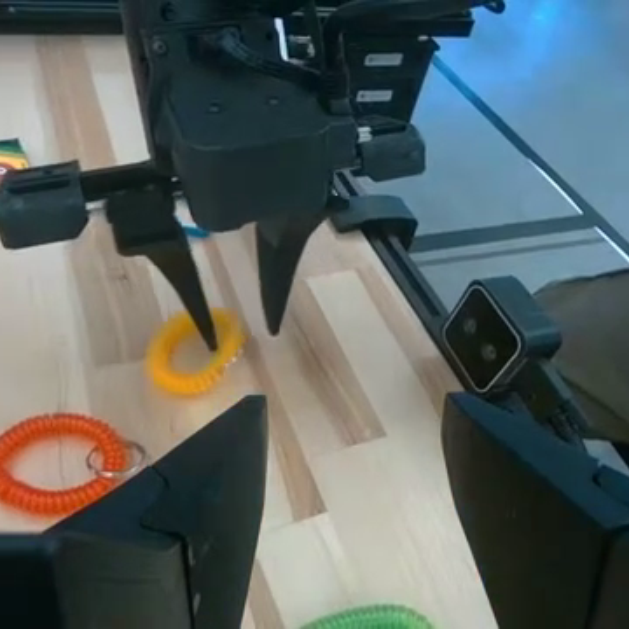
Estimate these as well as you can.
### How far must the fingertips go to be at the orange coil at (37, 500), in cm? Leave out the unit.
17.2

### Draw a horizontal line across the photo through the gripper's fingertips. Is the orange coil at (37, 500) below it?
yes

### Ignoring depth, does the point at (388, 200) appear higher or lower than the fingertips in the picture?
higher

